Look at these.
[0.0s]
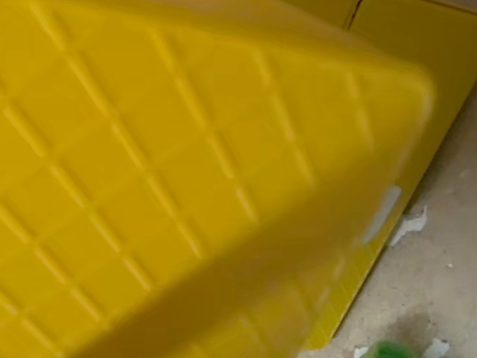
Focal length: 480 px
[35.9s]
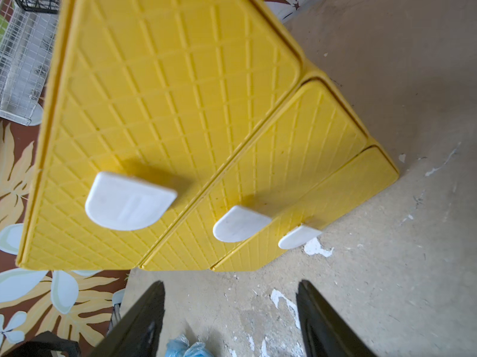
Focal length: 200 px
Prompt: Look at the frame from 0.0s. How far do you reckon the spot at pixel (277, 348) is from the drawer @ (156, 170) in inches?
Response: 1.9

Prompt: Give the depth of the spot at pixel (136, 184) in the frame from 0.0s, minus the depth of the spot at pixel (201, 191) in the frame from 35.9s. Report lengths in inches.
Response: -1.8

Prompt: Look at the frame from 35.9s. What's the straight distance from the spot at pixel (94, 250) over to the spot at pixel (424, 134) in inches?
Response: 10.5

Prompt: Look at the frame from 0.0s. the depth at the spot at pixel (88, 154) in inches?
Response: 2.5

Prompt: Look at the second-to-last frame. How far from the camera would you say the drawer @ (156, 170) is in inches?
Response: 2.7

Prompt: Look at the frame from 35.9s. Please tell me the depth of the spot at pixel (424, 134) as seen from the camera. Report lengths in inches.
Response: 6.9

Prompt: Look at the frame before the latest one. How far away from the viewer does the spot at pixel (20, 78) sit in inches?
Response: 2.2

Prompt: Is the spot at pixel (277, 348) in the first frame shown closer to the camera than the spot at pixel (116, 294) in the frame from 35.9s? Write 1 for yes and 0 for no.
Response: 1

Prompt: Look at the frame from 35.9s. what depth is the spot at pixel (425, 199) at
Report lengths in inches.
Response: 6.4

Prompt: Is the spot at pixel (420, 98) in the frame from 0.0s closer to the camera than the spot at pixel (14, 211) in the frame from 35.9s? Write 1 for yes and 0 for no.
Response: 1

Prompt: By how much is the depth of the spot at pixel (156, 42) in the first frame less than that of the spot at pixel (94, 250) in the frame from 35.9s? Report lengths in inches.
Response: 2.7

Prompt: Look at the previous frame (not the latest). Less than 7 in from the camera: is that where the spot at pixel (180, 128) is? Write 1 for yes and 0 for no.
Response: 1

